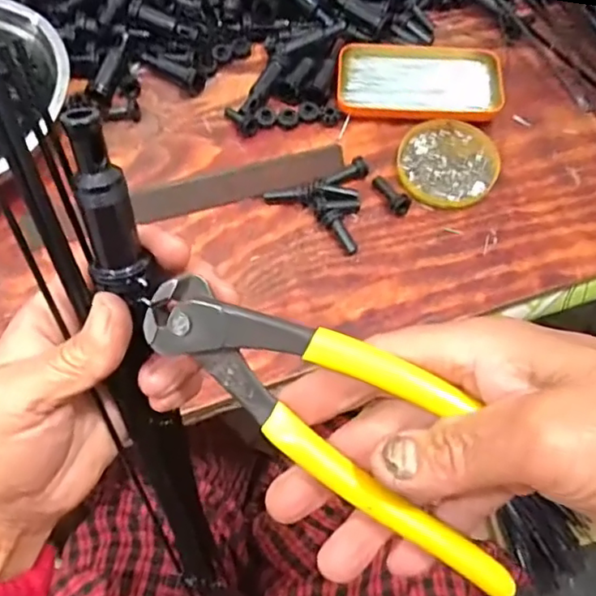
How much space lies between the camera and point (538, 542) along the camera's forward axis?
1055mm

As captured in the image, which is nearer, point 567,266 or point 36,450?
point 36,450

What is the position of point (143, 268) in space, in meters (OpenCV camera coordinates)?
(-0.059, -0.011, 0.228)

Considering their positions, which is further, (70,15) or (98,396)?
(70,15)

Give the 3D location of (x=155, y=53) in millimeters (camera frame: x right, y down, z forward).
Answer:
(-135, -231, 560)

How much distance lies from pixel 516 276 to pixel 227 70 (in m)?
0.326

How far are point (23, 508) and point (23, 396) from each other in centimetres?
6.2

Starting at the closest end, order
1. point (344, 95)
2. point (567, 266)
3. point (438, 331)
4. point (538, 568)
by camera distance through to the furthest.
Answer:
point (438, 331) → point (567, 266) → point (344, 95) → point (538, 568)

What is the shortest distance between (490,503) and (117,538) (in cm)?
43.6

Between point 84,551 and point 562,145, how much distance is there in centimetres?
57.7

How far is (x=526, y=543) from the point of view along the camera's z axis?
105.5 centimetres

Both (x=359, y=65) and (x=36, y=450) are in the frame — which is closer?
(x=36, y=450)

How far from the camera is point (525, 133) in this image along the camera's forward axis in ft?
1.740

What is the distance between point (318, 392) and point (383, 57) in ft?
1.415

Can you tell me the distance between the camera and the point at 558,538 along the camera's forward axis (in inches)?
41.78

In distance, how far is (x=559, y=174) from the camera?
20.19 inches

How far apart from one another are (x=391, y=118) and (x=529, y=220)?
15.0cm

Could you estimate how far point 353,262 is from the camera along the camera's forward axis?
472mm

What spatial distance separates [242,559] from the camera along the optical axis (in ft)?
1.957

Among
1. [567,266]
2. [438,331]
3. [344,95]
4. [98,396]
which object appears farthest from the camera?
[344,95]

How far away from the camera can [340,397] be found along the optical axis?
0.219 metres

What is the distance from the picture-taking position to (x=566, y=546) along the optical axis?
3.470ft

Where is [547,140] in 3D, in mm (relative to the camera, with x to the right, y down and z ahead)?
(221, -139, 527)
